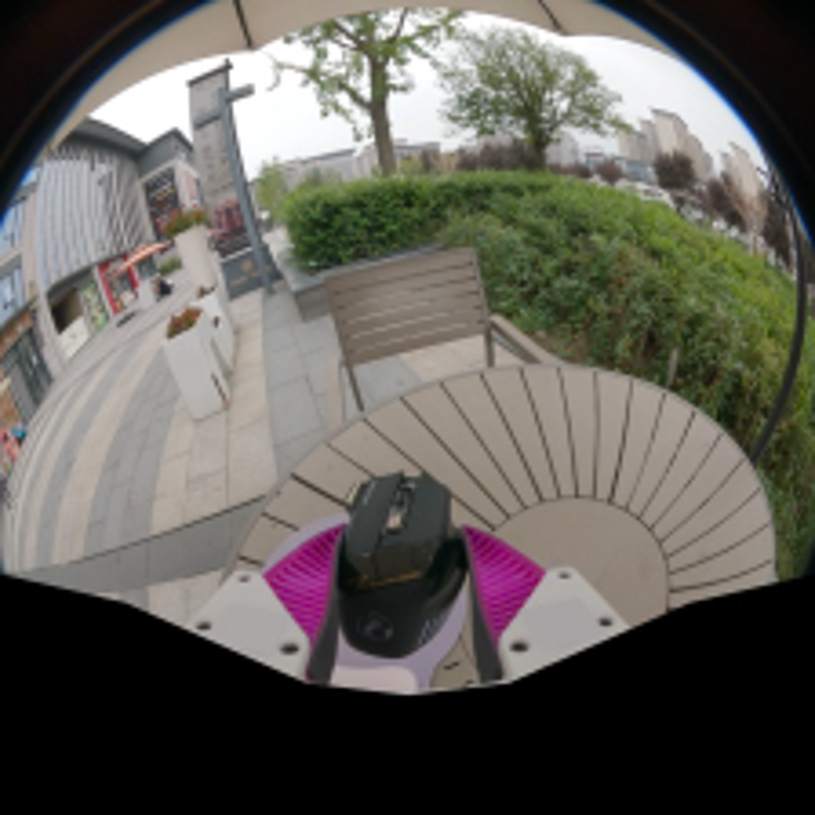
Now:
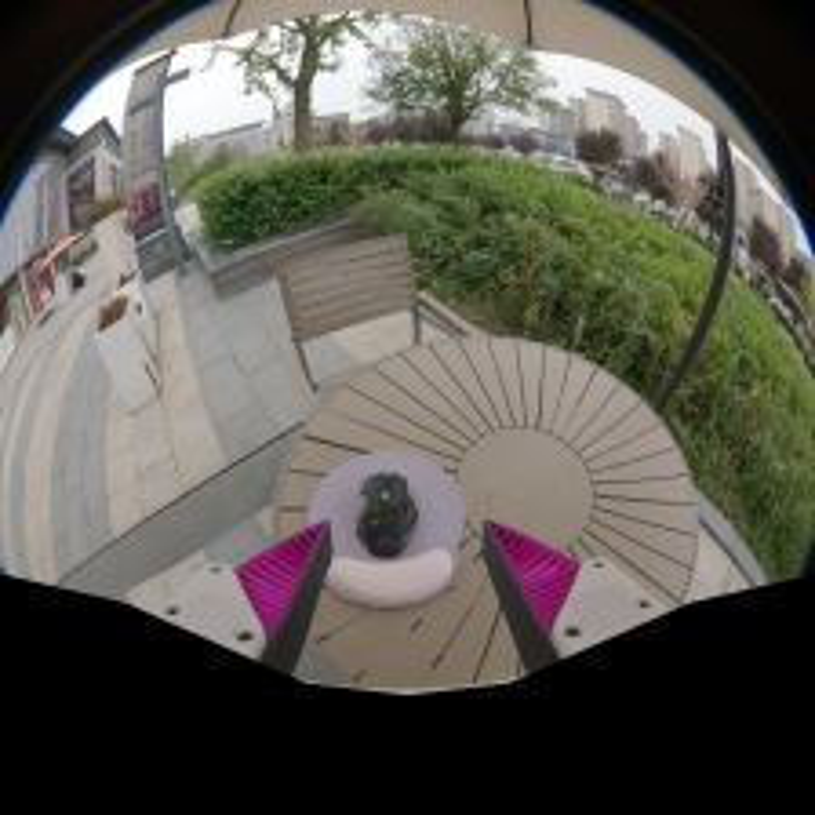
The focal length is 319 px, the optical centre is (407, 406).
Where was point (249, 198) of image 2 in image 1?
[331, 219]
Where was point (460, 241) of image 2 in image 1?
[548, 267]
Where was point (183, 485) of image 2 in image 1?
[230, 500]
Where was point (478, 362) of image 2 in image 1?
[542, 398]
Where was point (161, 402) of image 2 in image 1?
[227, 414]
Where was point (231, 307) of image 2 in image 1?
[312, 329]
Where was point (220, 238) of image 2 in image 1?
[304, 259]
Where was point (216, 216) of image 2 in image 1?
[298, 237]
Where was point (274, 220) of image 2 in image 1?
[359, 242]
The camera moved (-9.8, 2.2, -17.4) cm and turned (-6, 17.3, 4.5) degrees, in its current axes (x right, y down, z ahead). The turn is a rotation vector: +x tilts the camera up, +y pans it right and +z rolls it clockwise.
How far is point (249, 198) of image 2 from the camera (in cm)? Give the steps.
Match in image 1: (331, 219)
Lens distortion: too large to triangulate
Depth by eye ≈ 233.6 cm
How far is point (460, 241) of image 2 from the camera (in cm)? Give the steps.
Match in image 1: (548, 267)
Lens distortion: too large to triangulate
Depth by eye ≈ 218.9 cm
